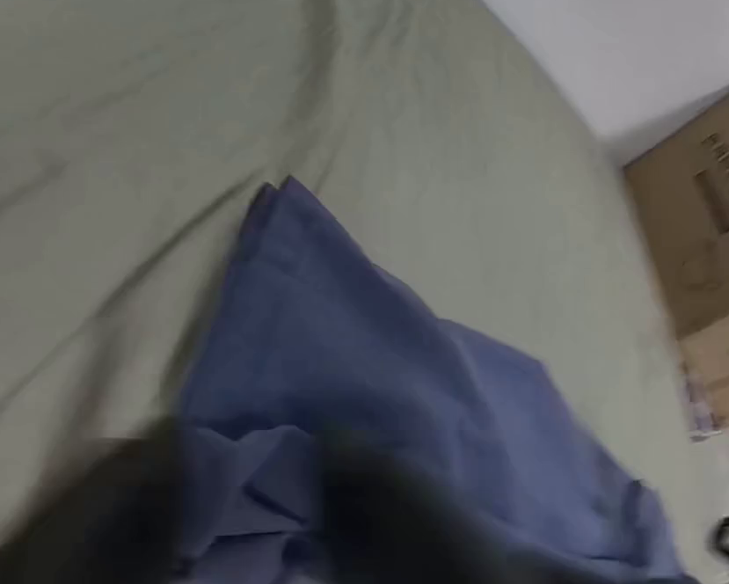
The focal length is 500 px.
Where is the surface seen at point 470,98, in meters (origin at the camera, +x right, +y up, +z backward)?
(0.130, 0.217, -0.548)

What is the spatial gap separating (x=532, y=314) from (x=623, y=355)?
0.920 feet

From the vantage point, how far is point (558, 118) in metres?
0.92

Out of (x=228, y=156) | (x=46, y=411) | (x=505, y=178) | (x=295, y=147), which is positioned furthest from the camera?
(x=505, y=178)

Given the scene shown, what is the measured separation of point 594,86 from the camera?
1.19 meters

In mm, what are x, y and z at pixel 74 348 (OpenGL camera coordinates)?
(-97, -23, -151)

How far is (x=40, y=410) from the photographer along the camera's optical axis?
135mm

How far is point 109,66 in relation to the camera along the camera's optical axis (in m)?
0.20

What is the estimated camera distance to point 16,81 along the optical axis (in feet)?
0.53

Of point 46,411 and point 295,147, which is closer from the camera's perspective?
point 46,411

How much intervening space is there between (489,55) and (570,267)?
386 mm

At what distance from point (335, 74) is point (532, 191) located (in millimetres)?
314

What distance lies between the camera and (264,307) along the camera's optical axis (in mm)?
211

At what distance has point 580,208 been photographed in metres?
0.73

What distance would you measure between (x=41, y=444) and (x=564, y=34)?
1.31 meters

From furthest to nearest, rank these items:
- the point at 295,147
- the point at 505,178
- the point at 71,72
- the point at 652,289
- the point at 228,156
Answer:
the point at 652,289 → the point at 505,178 → the point at 295,147 → the point at 228,156 → the point at 71,72

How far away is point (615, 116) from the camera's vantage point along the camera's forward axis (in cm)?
124.5

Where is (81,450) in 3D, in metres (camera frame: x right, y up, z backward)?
(-0.089, -0.056, -0.142)

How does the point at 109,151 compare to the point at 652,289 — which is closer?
the point at 109,151

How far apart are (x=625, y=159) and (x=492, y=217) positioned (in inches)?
45.74

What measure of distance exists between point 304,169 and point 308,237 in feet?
0.17

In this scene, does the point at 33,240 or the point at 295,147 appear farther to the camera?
the point at 295,147

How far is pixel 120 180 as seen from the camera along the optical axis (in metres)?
0.19
